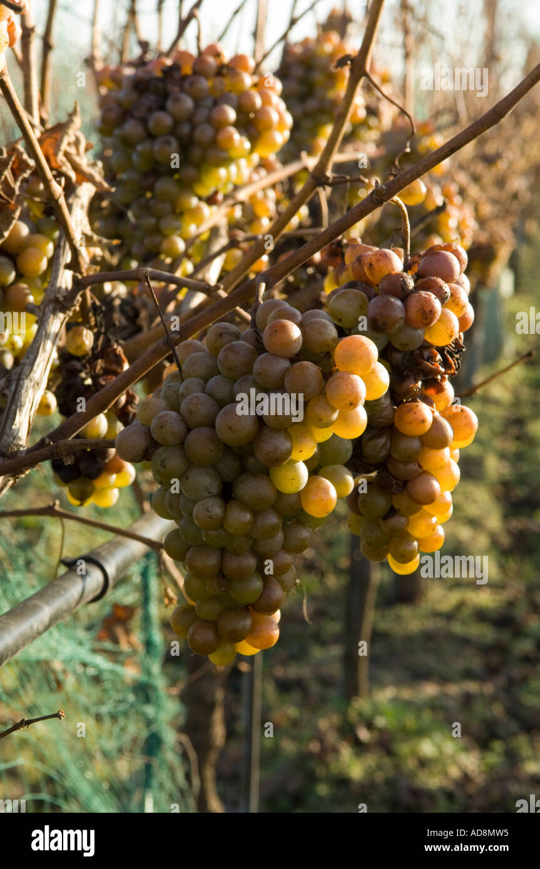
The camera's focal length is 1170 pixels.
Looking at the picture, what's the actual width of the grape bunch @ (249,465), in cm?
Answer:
9.8
